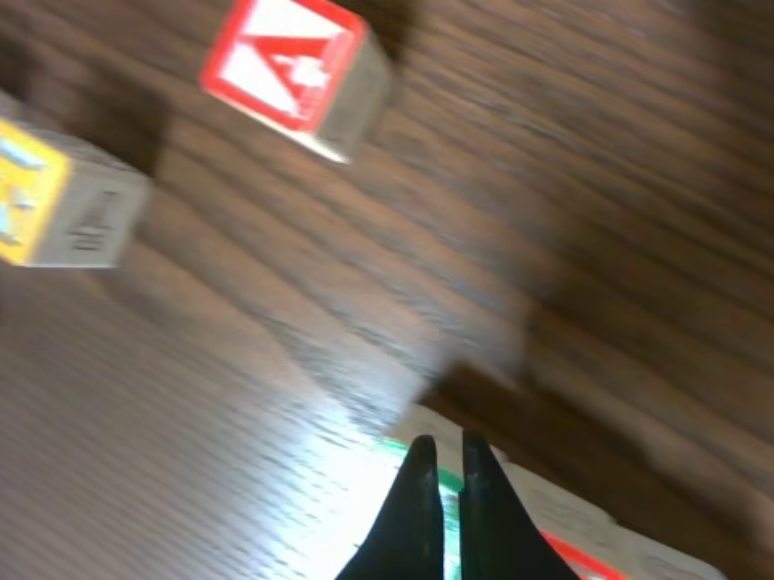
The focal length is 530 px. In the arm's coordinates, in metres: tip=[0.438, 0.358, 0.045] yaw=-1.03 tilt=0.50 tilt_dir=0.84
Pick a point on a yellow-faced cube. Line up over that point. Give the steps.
Yellow-faced cube: at (31, 179)
Spot straight below the gripper: (461, 424)
Gap right in the image ≈ -0.102 m
Gap up in the image ≈ 0.063 m
Image right, in the arm's axes = (cos(yaw), sin(yaw)) = (cos(-1.03), sin(-1.03)) = (0.515, -0.857)
Image up, in the arm's axes = (-sin(yaw), cos(yaw)) = (0.857, 0.515)
Move = gap right × image right + gap up × image up = -0.102 × (0.515, -0.857) + 0.063 × (0.857, 0.515) = (0.001, 0.120) m
New position = tip + move = (0.438, 0.358) + (0.001, 0.120) = (0.439, 0.478) m
Distance to move = √(0.001² + 0.120²) = 0.120 m
Lined up before the move (within 0.02 m)? 0.120 ≥ 0.02, so no
